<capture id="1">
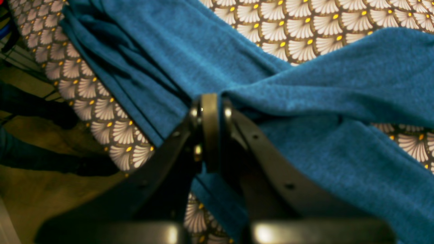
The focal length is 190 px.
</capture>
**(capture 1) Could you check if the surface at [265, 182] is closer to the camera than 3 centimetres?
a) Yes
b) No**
b)

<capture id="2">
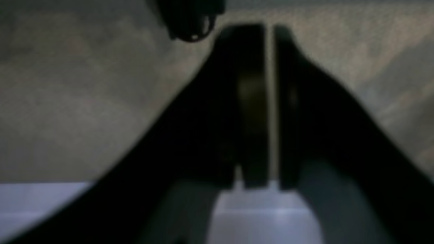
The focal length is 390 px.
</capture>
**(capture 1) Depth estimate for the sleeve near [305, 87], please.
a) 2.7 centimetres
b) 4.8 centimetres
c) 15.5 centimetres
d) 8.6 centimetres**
c)

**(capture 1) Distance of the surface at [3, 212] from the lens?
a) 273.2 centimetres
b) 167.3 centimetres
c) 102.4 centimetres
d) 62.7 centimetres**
c)

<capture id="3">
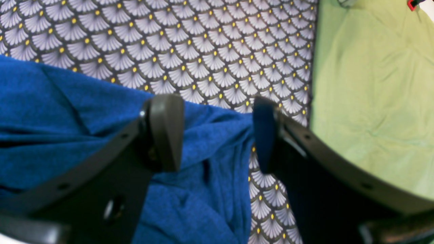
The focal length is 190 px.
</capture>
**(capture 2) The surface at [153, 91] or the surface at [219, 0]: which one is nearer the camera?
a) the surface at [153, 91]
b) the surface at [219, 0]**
b)

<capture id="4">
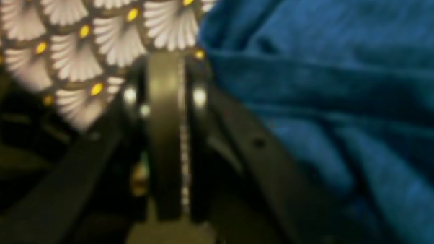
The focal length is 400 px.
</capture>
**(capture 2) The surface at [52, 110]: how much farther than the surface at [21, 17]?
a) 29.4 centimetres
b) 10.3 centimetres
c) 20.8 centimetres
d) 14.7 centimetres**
c)

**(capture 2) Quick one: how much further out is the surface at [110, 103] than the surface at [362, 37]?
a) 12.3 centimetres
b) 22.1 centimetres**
b)

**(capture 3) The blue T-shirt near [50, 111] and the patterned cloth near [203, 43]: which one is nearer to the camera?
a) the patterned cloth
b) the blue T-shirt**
b)

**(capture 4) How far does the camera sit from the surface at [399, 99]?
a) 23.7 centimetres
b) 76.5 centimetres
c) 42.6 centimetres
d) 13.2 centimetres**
d)

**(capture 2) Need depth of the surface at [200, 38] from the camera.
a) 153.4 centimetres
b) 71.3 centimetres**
b)

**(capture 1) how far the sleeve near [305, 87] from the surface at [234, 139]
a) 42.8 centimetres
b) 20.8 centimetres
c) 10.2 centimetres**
c)

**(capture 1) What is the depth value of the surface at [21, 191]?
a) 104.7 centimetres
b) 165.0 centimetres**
a)

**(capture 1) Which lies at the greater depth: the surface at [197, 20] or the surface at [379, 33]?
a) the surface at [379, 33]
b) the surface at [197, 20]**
b)

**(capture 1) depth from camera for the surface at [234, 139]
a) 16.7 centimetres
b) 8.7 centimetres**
b)

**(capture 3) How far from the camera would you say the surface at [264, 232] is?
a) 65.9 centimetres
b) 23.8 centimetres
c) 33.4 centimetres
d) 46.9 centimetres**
b)

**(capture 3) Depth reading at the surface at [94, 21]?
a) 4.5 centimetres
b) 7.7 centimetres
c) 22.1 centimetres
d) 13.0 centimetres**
c)

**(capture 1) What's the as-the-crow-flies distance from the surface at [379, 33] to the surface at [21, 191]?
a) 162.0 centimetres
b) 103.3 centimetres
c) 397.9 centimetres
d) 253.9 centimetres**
a)

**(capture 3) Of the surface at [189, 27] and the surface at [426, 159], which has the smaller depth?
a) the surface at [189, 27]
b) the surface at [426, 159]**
a)

